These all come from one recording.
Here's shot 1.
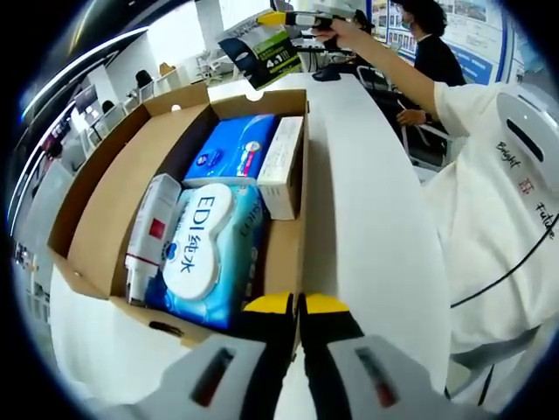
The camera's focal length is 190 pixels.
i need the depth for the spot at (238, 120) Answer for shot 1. 24.2 cm
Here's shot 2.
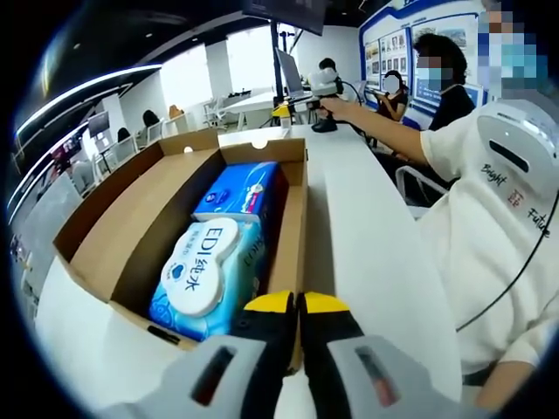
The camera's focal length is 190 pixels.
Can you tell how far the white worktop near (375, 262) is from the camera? 20.6 cm
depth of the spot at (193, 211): 22.1 cm
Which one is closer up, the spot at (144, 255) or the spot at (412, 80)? The spot at (144, 255)
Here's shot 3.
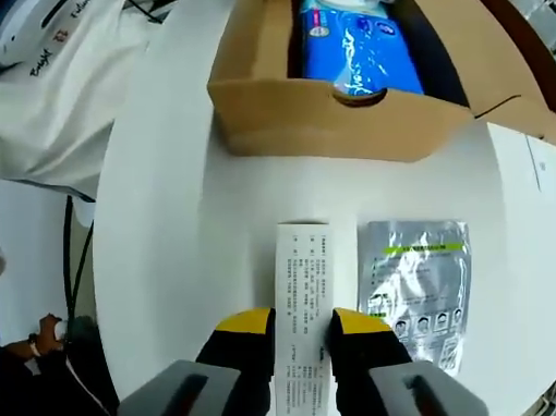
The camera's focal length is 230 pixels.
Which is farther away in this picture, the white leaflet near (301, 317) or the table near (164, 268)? The table
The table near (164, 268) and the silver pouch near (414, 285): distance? 21.5 cm
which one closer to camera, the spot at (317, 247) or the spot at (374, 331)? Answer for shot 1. The spot at (374, 331)
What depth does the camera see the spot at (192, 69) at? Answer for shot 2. 303.6 cm
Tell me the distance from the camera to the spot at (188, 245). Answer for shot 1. 13.7 cm
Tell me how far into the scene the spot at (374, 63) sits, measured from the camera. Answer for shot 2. 256.4 cm
